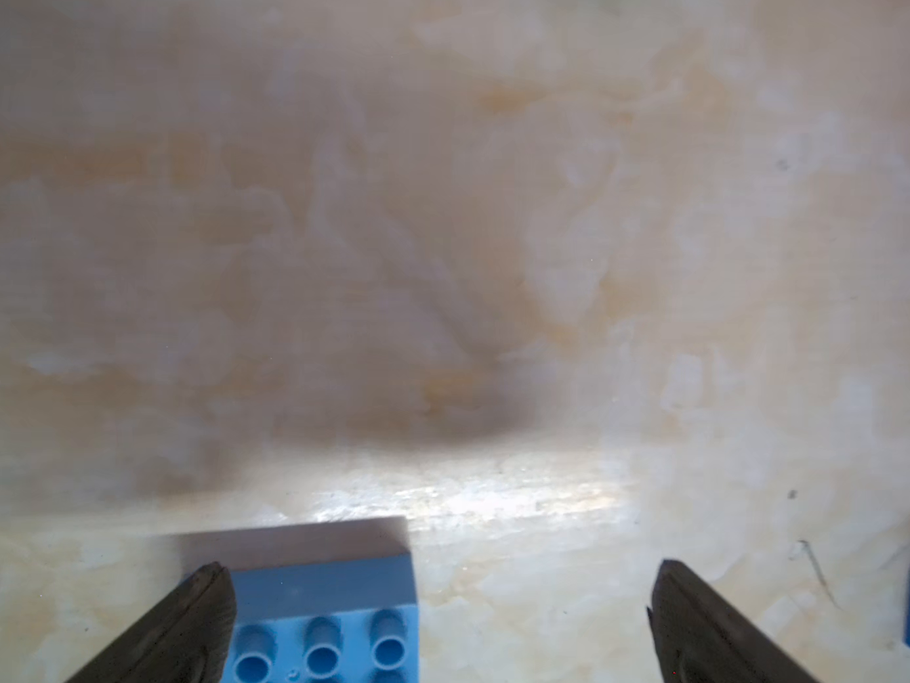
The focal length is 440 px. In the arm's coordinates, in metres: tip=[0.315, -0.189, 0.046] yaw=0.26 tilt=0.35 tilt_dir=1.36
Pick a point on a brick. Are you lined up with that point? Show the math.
Brick: at (327, 647)
Where the gripper would land: (417, 508)
Error right in the image ≈ -0.025 m
Error up in the image ≈ -0.023 m
Image right, in the arm's axes = (cos(yaw), sin(yaw)) = (cos(0.26), sin(0.26)) = (0.966, 0.257)
Image up, in the arm's axes = (-sin(yaw), cos(yaw)) = (-0.257, 0.966)
Move = error right × image right + error up × image up = -0.025 × (0.966, 0.257) + (-0.023) × (-0.257, 0.966) = (-0.018, -0.029) m
Target = tip + move = (0.315, -0.189) + (-0.018, -0.029) = (0.297, -0.218) m
Distance to move = √((-0.018)² + (-0.029)²) = 0.034 m
Lined up (within 0.02 m)? 0.034 ≥ 0.02, so no
